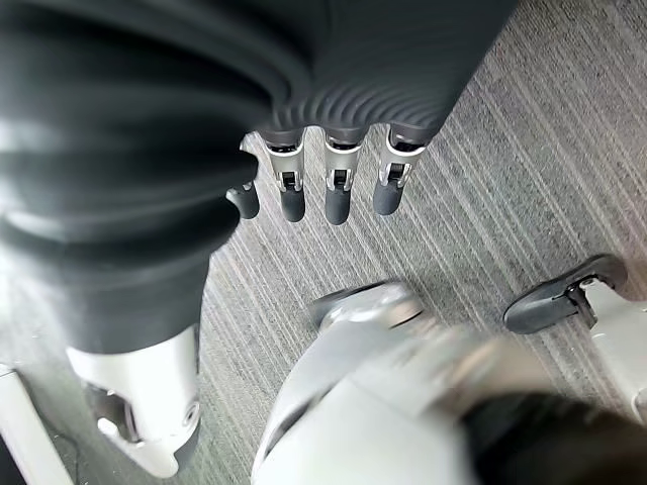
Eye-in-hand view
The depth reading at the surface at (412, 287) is twenty-five inches.
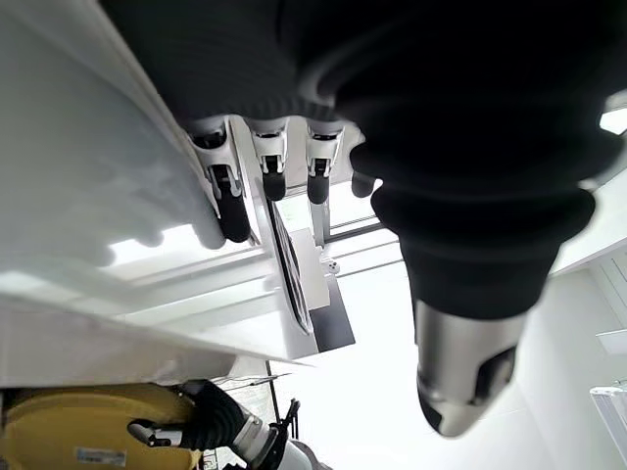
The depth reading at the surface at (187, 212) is five inches.
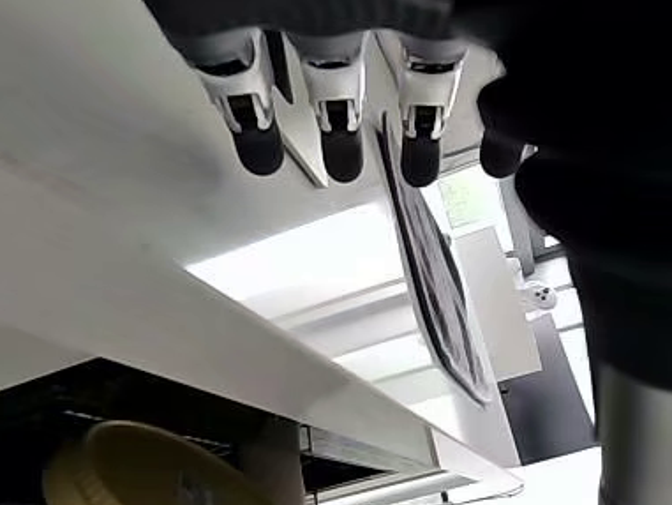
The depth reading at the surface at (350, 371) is nine inches.
